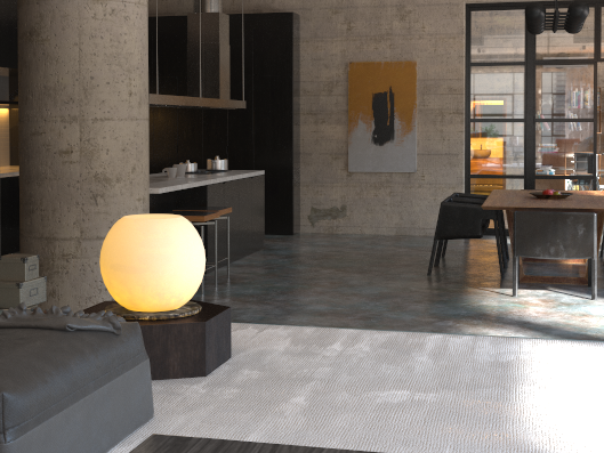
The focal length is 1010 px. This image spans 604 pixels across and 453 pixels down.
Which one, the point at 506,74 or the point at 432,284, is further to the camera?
the point at 506,74

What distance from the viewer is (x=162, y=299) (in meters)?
4.30

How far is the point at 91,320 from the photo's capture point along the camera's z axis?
3413 millimetres

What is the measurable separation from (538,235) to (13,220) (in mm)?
6164

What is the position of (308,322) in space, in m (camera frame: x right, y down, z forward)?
(0.05, 0.73, 7.79)

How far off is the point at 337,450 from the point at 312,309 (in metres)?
5.97

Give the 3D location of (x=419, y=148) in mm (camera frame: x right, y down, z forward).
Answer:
(1582, -1049, 13666)

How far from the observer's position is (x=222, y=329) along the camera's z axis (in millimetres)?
4452

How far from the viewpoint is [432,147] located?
1362cm

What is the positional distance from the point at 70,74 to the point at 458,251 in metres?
5.76

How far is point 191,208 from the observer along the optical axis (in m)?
9.78

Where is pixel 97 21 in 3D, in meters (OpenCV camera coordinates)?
(-1.62, -1.63, 7.88)

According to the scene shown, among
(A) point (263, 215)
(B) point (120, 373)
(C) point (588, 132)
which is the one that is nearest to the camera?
(B) point (120, 373)

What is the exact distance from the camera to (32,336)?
319 cm

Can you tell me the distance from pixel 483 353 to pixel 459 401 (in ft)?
2.84

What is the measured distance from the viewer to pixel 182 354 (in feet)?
13.8

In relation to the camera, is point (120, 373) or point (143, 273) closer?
point (120, 373)

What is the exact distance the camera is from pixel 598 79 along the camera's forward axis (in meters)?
19.3

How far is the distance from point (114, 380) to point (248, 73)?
420 inches

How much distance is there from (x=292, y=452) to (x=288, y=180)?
11.4m

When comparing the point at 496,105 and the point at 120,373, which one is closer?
the point at 120,373

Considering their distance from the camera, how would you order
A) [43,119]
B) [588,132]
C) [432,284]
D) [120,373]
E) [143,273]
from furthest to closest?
1. [588,132]
2. [432,284]
3. [43,119]
4. [143,273]
5. [120,373]

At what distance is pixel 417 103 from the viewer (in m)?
13.6
